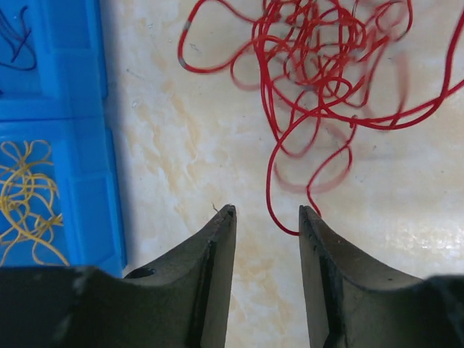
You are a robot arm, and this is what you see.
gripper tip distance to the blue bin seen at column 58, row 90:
15.3 centimeters.
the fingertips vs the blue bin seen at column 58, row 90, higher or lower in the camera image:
Lower.
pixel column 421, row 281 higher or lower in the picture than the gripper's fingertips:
Lower.
